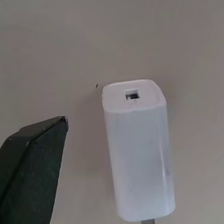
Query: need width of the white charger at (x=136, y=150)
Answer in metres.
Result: 0.022
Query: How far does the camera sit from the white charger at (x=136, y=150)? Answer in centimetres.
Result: 11.5
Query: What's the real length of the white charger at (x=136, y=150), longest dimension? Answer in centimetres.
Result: 5.5
